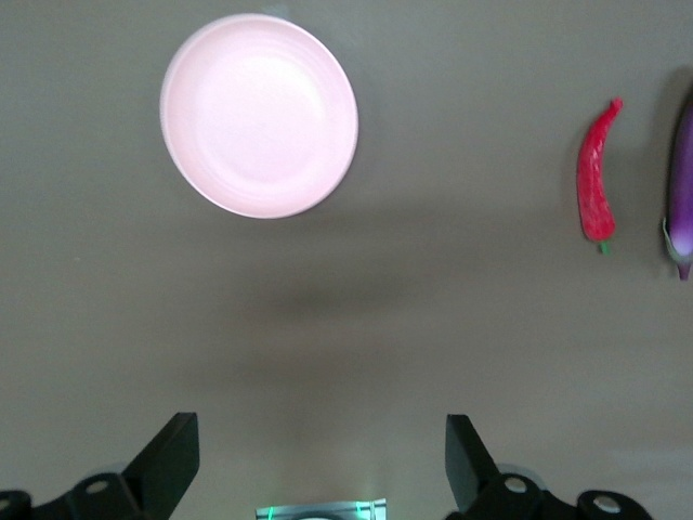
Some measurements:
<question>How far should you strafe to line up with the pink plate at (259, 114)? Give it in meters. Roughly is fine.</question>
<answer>0.09 left</answer>
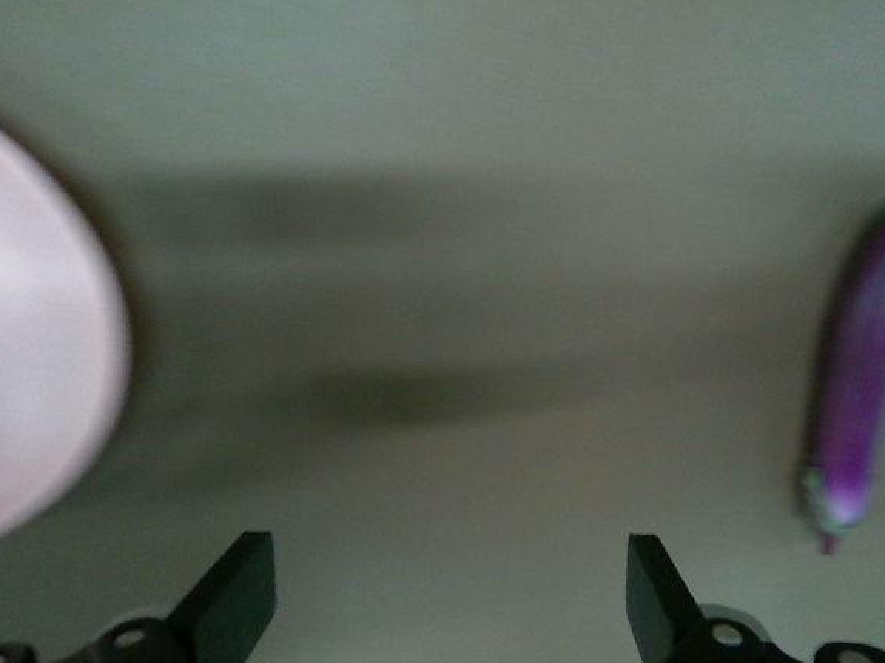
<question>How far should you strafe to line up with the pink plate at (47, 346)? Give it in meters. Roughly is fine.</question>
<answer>0.17 left</answer>
